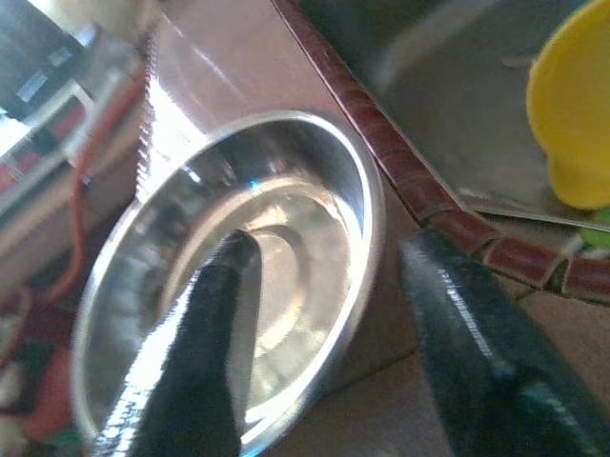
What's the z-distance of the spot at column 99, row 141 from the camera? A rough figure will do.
Roughly 70cm from the viewpoint.
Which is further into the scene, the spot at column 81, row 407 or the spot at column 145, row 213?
I'd go with the spot at column 145, row 213.
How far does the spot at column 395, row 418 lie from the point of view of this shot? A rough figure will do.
The spot at column 395, row 418 sits about 10cm away.
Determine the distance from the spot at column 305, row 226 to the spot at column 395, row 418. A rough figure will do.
They're about 9cm apart.
